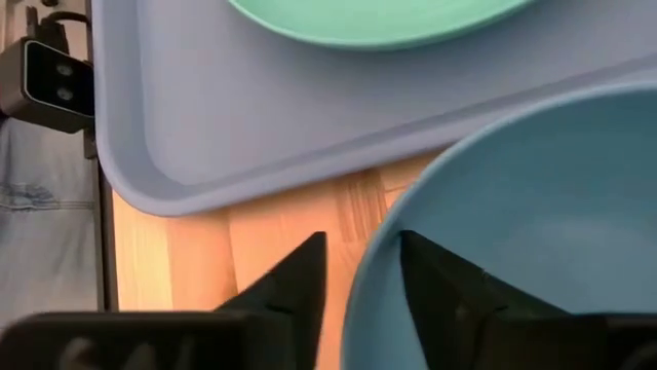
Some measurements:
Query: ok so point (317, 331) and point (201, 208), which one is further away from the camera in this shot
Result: point (201, 208)
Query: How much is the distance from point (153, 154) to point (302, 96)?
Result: 110 millimeters
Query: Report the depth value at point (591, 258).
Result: 126 millimeters
